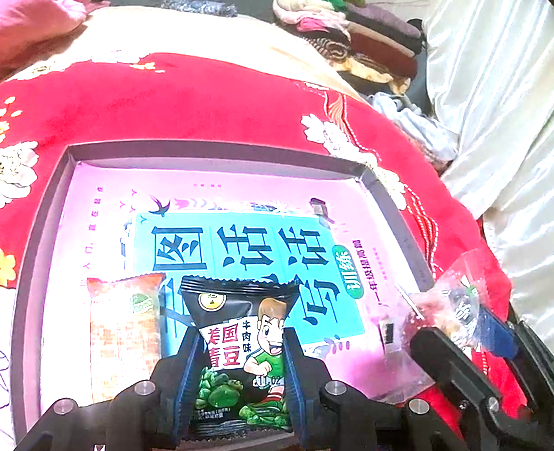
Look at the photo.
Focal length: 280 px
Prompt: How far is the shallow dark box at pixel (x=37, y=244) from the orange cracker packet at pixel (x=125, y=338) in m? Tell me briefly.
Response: approx 0.091 meters

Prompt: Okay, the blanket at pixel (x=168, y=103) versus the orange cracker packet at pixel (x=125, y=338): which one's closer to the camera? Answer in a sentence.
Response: The orange cracker packet is in front.

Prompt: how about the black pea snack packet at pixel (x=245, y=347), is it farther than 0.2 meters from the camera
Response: No.

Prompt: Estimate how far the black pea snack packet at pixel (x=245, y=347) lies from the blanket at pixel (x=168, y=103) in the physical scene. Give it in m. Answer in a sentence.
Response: I'd say 0.323 meters.

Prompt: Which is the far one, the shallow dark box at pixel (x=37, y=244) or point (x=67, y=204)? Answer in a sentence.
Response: That's point (x=67, y=204).

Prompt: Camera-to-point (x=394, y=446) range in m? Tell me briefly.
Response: 0.057 meters or so.

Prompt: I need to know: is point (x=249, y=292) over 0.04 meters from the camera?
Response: Yes.

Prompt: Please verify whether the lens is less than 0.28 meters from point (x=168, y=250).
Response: Yes.

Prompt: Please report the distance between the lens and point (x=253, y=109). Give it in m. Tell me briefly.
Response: 0.367 meters or so.

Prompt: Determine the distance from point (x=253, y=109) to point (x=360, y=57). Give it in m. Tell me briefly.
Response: About 1.421 meters apart.

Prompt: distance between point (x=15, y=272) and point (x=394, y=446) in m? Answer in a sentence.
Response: That's roughly 0.216 meters.

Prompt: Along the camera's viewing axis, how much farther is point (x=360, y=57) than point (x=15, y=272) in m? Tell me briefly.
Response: About 1.261 meters.

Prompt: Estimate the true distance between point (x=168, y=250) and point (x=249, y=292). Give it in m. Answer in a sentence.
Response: It's about 0.098 meters.

